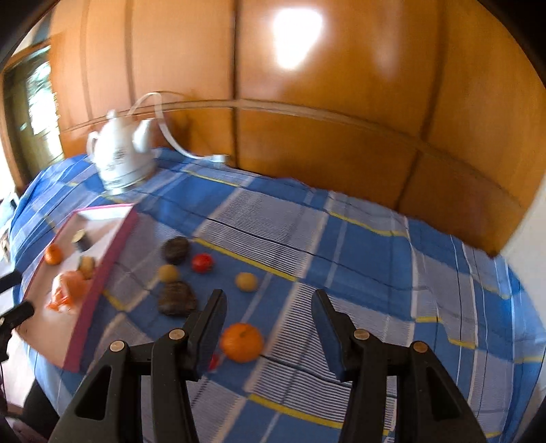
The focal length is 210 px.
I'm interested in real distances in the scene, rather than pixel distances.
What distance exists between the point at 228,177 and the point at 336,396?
438mm

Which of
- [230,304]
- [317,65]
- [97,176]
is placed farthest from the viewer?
[97,176]

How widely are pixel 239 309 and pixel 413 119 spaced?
42.0cm

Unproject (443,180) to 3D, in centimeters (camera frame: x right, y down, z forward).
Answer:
(35.3, -11.7, 30.3)

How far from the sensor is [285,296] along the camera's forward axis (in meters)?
0.25

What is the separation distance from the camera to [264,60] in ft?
0.96

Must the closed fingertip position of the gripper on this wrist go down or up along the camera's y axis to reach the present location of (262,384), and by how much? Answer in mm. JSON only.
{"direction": "down", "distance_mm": 111}

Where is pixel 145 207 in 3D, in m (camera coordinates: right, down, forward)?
(-0.237, -0.060, 0.352)

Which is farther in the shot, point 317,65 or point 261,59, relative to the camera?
point 261,59

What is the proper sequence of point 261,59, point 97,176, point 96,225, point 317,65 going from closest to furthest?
point 317,65, point 261,59, point 96,225, point 97,176

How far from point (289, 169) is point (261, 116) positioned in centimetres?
13.4

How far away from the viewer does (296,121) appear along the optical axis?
0.37 meters

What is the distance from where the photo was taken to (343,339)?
7.5 cm

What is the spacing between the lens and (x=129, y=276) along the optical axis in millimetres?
245

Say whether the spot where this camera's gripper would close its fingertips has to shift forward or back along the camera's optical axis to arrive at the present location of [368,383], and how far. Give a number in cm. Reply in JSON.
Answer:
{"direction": "back", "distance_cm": 8.0}

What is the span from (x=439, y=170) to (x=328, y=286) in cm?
32.7

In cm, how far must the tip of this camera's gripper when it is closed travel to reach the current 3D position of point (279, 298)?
12.7

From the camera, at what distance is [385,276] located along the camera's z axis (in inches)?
10.78

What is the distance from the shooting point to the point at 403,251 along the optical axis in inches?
11.65

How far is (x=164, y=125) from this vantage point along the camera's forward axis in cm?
38.1

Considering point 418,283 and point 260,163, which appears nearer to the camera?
point 418,283

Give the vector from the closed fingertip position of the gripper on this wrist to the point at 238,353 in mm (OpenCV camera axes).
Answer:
(-31, 74, 49)

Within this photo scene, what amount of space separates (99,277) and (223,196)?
265 millimetres

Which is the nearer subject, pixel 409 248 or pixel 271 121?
pixel 409 248

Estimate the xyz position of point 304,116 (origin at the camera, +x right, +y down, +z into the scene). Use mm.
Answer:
(70, -235, 353)

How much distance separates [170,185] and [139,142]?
0.420 ft

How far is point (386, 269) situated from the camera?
283mm
